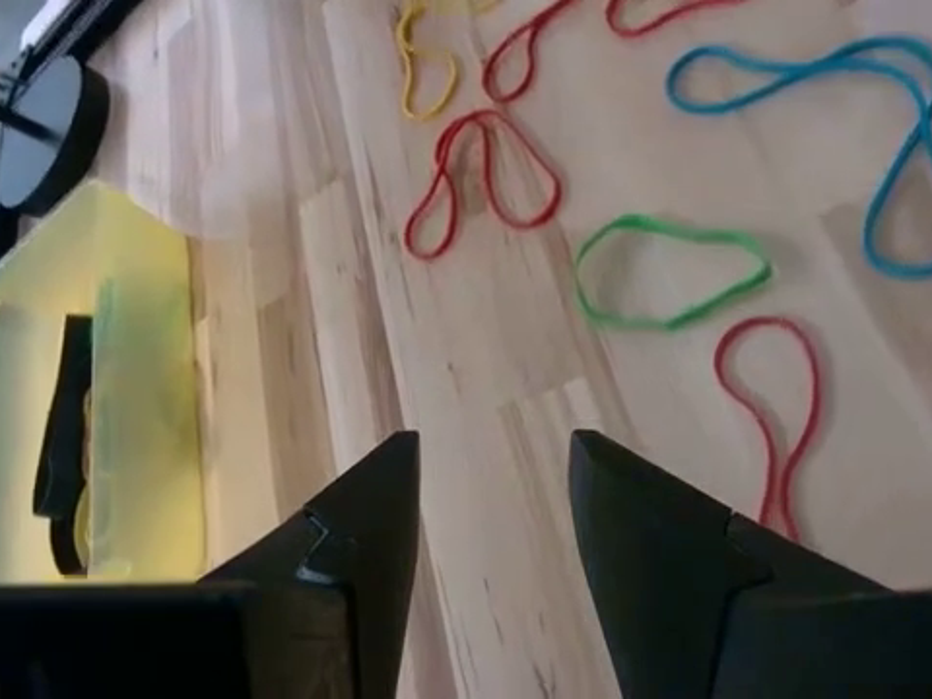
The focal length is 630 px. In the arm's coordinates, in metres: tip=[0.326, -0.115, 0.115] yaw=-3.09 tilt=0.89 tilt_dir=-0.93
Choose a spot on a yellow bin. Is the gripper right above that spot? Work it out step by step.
Yellow bin: at (101, 263)
Where the gripper would land: (689, 517)
Offset right in the picture ~ -0.288 m
Offset up in the picture ~ 0.153 m
Picture right, in the arm's axes = (cos(yaw), sin(yaw)) = (cos(-3.09), sin(-3.09)) = (-0.999, -0.052)
Picture up, in the arm's axes = (-sin(yaw), cos(yaw)) = (0.052, -0.999)
Move = offset right * picture right + offset up * picture up = -0.288 * (-0.999, -0.052) + 0.153 * (0.052, -0.999) = (0.296, -0.138) m
Goal = tip + move = (0.326, -0.115) + (0.296, -0.138) = (0.622, -0.253) m
Length of the move = sqrt(0.296**2 + (-0.138)**2) = 0.327 m
Lined up (within 0.02 m)? 0.327 >= 0.02, so no
